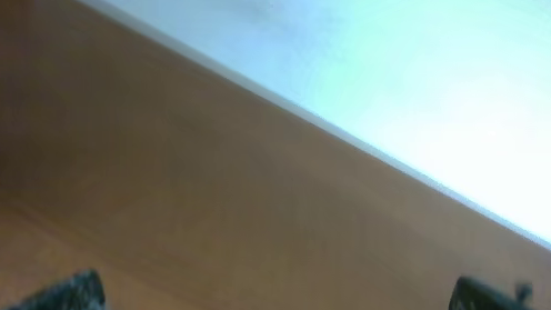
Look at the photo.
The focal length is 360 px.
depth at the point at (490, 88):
568 mm
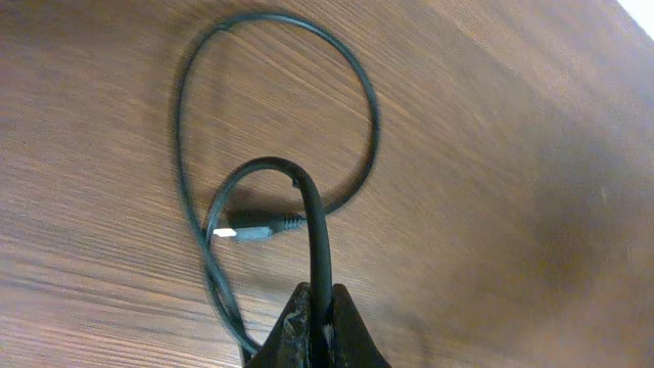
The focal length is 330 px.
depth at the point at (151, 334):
182 mm
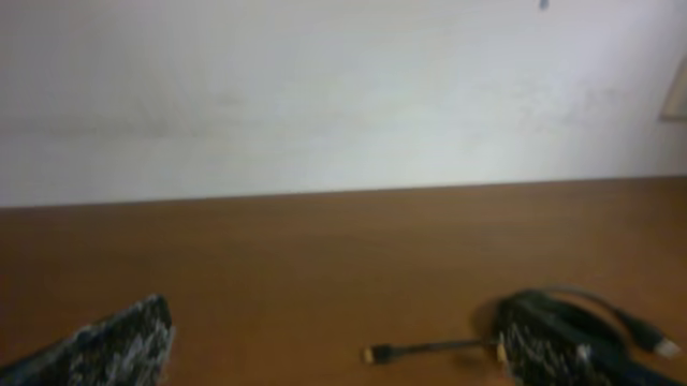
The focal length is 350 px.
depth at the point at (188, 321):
359 mm
